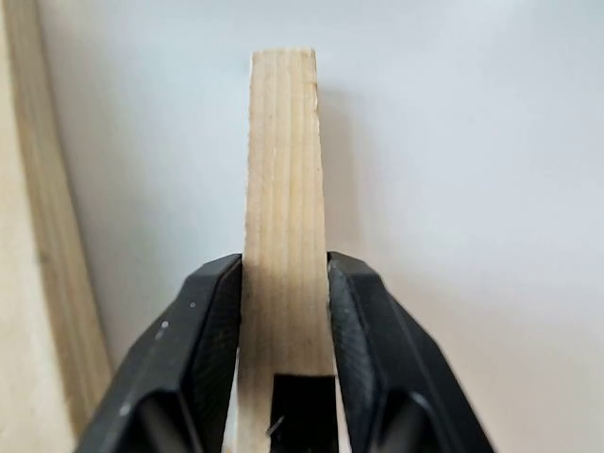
quick q: the spot at pixel <248, 291> under 6 in from the cam?
Yep

So how far away from us is the spot at pixel <315, 260> in this picture? Roughly is fine. Tell me briefly.
Roughly 4 in.

How far from the camera would you say the spot at pixel <309, 310> is? Roughly is fine. Tell me briefly.
I'd say 3 in.

Estimate how far from the lens the spot at pixel <311, 159> is. Roughly is fine. Tell me briefly.
Maybe 4 in.

